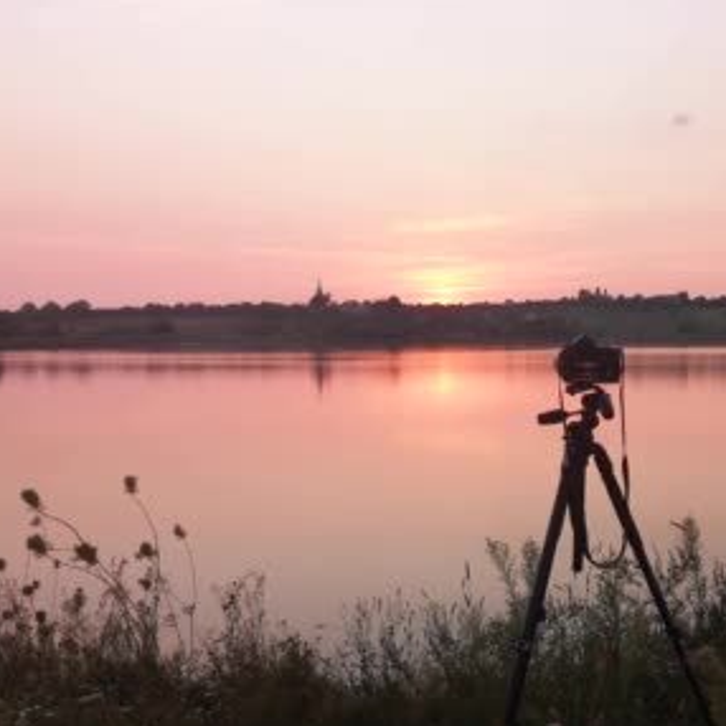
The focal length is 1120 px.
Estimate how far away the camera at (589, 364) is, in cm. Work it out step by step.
Opposite edges: (554, 362), (624, 362)
True size ≈ 24.8 cm
Size in pixels = 624 - 554 = 70 px
Depth = focal length · true size / size in pixels = 1120 · 24.8 / 70 = 396.8 cm
